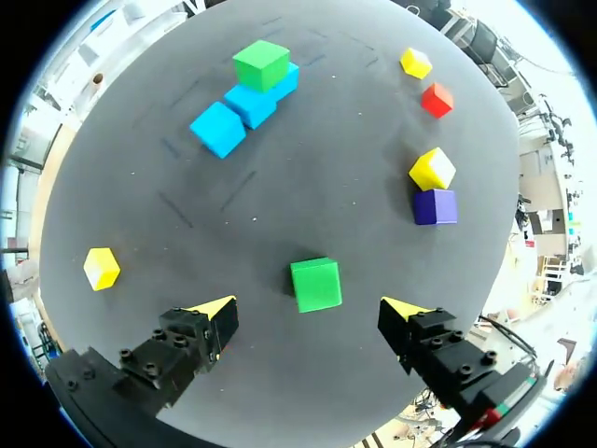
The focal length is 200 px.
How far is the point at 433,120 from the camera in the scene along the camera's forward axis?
6.96 inches

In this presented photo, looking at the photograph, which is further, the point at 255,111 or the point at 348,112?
the point at 348,112

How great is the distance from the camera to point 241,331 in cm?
14.3

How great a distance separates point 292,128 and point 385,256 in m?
0.137

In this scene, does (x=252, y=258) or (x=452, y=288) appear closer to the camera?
(x=252, y=258)

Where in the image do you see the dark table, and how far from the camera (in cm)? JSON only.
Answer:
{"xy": [281, 187], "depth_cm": 15.2}

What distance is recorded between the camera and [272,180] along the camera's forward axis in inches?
5.96

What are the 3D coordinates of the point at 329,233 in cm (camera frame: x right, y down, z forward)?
(1.8, 0.4, 15.5)

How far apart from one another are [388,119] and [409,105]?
45 mm

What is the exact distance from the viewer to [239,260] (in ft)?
0.479

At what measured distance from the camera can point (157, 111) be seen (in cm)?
13.8

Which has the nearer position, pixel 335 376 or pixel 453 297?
pixel 335 376

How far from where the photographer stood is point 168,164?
0.461ft

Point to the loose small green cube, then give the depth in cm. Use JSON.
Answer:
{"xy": [316, 285], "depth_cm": 12.1}

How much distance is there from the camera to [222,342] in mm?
83

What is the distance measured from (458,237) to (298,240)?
178 mm

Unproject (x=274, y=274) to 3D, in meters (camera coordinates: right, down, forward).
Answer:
(-0.025, 0.036, 0.149)

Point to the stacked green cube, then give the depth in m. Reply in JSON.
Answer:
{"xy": [259, 63], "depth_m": 0.093}

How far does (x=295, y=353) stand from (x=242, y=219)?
123mm

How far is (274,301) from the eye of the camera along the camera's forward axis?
0.148m
